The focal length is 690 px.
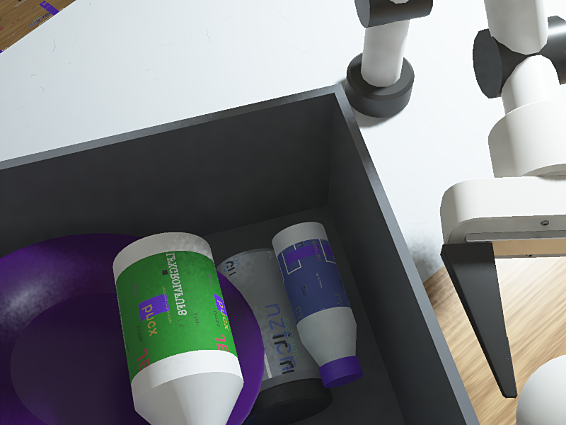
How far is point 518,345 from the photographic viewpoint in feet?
1.957

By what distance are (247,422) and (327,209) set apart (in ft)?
0.741

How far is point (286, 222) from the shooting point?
0.659 m

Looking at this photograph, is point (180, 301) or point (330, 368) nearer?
point (180, 301)

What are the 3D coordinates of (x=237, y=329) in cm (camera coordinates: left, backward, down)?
(3.4, -52.3, 8.8)

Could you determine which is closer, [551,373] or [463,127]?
[551,373]

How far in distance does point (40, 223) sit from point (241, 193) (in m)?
0.169

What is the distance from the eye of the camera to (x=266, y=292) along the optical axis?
542mm

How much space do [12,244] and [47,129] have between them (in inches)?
7.32

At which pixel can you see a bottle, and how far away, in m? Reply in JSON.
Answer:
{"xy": [318, 301], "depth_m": 0.507}

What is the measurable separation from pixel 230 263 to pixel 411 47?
14.17 inches

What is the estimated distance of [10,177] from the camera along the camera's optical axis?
506 millimetres

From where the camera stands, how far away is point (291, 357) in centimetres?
51.6

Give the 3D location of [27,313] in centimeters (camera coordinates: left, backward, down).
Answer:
(18.7, -50.8, 7.4)

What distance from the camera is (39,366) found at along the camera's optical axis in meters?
0.478

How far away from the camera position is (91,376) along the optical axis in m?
0.481

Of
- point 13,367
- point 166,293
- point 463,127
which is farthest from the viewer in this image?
point 463,127

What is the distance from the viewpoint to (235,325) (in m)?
0.526
